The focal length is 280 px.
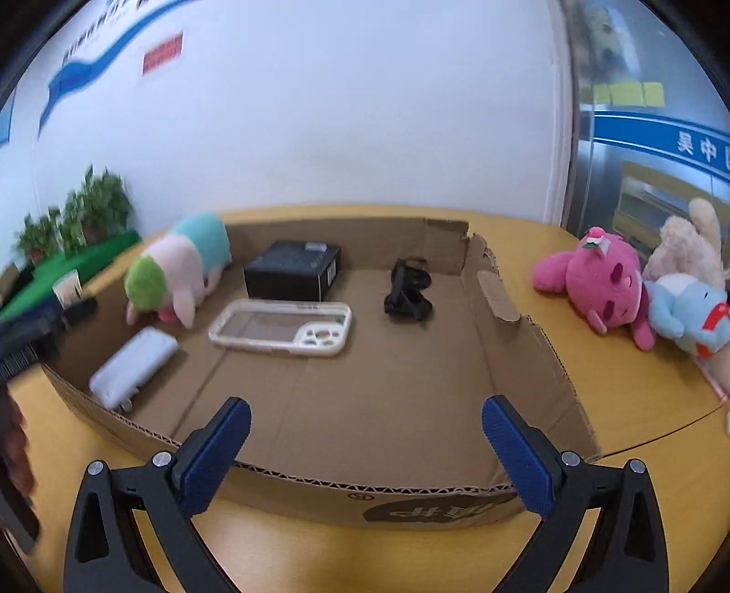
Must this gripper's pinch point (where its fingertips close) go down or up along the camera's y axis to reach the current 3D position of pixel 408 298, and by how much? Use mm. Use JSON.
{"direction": "up", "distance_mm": 57}

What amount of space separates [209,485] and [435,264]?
0.380 metres

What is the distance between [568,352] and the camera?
0.846 ft

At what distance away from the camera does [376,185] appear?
2.577ft

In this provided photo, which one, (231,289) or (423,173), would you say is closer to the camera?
(231,289)

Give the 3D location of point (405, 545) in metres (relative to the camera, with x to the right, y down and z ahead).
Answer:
(0.024, 0.136, 0.124)

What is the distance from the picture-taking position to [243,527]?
0.127m

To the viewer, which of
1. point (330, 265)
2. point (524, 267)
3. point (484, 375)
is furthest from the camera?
point (524, 267)

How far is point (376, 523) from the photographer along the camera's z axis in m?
0.120

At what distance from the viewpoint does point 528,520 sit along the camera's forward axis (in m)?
0.125

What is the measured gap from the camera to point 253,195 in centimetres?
82.9

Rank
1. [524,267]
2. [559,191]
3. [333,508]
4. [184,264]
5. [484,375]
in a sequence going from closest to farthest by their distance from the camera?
[333,508]
[484,375]
[184,264]
[524,267]
[559,191]

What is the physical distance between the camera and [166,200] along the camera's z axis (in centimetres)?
83.9

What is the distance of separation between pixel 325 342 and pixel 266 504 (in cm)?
16.6

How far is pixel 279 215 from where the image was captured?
0.732 meters

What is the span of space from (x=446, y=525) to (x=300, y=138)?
918 mm

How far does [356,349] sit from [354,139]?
70.7 cm

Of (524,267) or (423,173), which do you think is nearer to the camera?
(524,267)

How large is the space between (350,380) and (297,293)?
0.138 meters

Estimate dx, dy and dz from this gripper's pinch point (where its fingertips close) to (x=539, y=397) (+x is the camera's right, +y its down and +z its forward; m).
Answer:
(0.110, 0.015, 0.020)

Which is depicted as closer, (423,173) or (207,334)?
(207,334)

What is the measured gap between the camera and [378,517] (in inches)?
4.26

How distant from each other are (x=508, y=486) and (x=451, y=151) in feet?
2.784

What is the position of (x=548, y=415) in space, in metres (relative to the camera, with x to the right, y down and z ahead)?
(0.109, 0.060, 0.135)

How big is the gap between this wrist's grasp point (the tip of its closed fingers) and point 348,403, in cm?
8.9

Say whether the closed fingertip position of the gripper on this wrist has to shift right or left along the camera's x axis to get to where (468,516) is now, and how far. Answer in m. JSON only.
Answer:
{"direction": "right", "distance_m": 0.049}

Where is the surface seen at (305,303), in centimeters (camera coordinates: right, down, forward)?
(-7.1, -1.6, 32.4)
